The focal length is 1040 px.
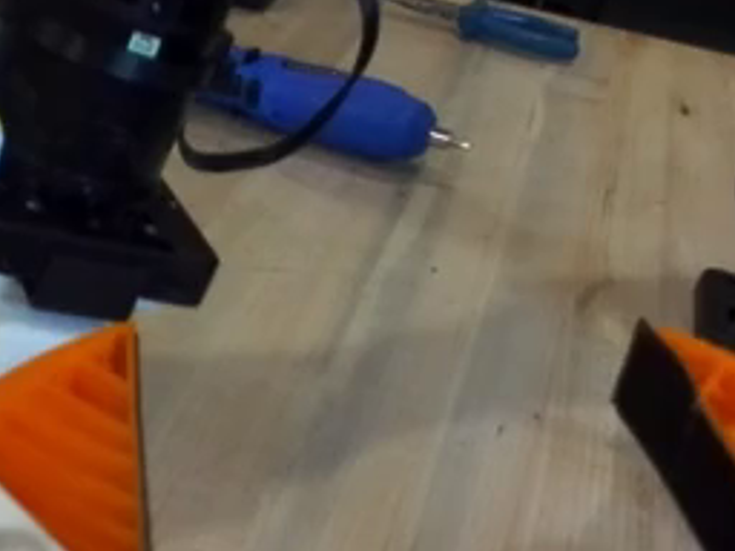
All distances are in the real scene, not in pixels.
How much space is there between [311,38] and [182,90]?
54.6 centimetres

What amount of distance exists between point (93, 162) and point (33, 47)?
0.103 ft

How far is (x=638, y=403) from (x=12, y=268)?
140 mm

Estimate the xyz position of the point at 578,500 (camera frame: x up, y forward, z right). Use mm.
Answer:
(-86, 422, 78)

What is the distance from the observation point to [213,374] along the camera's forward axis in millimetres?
434

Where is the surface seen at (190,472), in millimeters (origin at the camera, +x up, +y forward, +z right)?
(-73, 383, -65)

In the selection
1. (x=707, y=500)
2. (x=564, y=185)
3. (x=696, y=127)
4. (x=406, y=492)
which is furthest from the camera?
(x=696, y=127)

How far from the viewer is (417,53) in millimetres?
794

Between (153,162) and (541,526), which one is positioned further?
(541,526)

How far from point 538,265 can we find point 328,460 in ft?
0.67

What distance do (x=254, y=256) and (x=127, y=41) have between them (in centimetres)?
28.1

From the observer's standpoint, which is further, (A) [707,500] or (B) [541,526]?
(B) [541,526]

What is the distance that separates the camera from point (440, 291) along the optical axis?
0.53 metres

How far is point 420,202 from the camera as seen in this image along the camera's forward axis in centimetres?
60.1

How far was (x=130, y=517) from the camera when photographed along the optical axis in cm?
11.6

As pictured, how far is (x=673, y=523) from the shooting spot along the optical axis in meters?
0.42

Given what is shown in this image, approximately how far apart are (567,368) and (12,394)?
386 millimetres

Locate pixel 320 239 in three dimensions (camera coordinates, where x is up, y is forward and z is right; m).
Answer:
(0.019, 0.546, -0.025)

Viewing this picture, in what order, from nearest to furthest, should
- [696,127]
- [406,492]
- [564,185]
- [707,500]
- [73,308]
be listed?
[707,500] < [73,308] < [406,492] < [564,185] < [696,127]

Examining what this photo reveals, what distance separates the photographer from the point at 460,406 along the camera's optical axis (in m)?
0.45

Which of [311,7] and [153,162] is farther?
[311,7]

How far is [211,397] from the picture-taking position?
42.2cm

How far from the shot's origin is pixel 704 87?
841 millimetres
